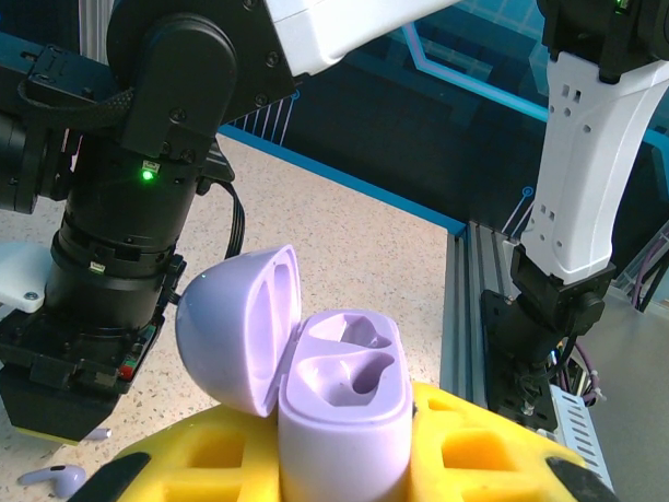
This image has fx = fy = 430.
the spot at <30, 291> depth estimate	8.7 in
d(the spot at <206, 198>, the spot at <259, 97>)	15.3 in
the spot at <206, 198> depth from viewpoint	21.6 in
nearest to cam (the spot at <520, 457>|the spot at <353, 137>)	the spot at <520, 457>
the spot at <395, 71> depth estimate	26.3 in
